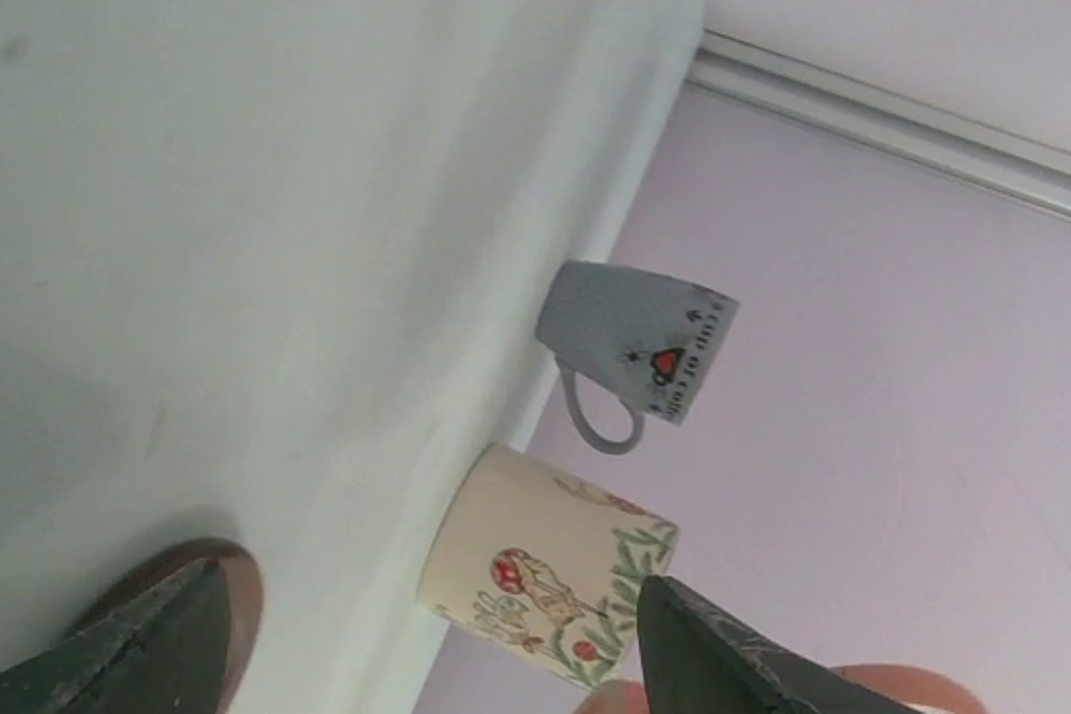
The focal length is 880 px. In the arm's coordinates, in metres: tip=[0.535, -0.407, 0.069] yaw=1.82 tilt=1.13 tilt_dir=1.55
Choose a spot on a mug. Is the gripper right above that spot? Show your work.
Mug: at (548, 548)
Where the gripper would land: (167, 466)
Gap right in the picture ≈ 0.125 m
Gap up in the picture ≈ -0.266 m
Picture right, in the arm's axes = (cos(yaw), sin(yaw)) = (cos(1.82), sin(1.82)) = (-0.247, 0.969)
Picture up, in the arm's axes = (-sin(yaw), cos(yaw)) = (-0.969, -0.247)
Move = gap right × picture right + gap up × picture up = 0.125 × (-0.247, 0.969) + (-0.266) × (-0.969, -0.247) = (0.227, 0.187) m
New position = tip + move = (0.535, -0.407) + (0.227, 0.187) = (0.762, -0.220) m
Distance to move = √(0.227² + 0.187²) = 0.294 m
Lined up (within 0.02 m)? 0.294 ≥ 0.02, so no
